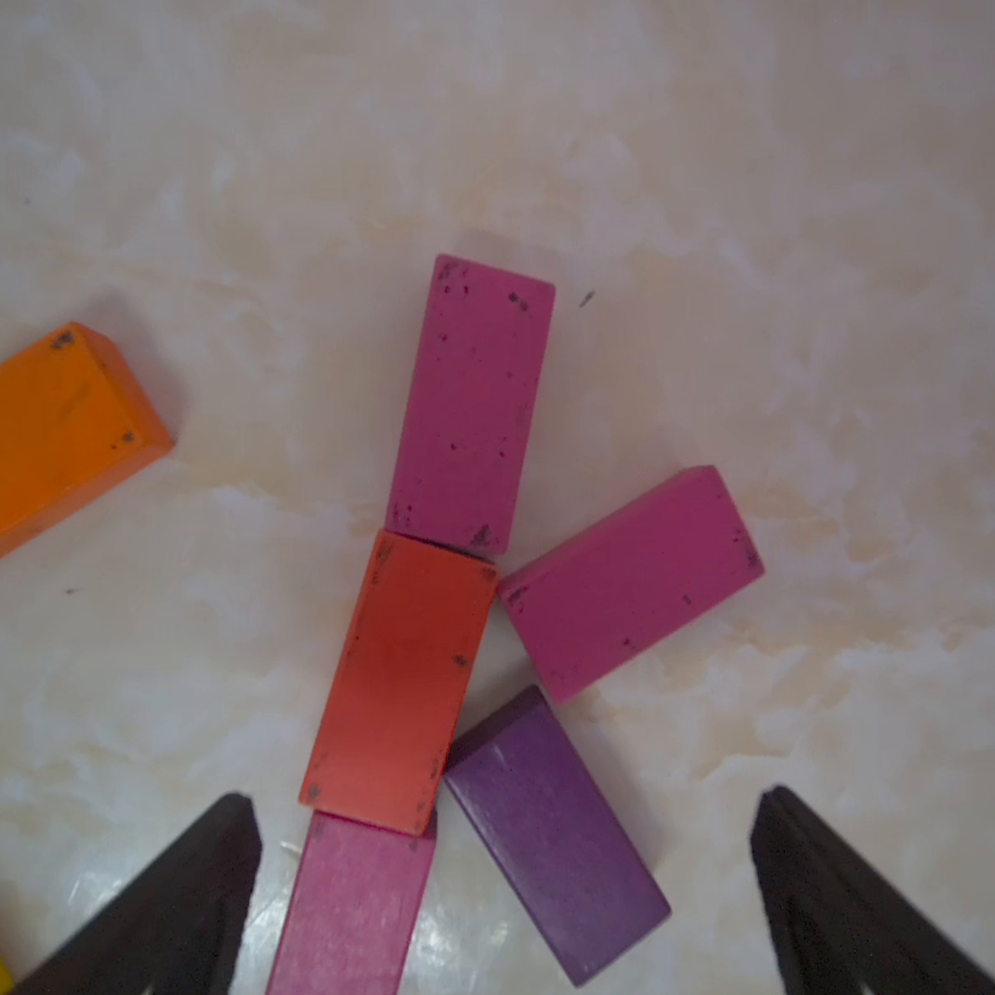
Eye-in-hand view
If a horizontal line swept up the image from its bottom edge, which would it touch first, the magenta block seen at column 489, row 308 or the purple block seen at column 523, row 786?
the purple block
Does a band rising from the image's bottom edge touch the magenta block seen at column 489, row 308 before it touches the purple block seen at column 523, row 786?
no
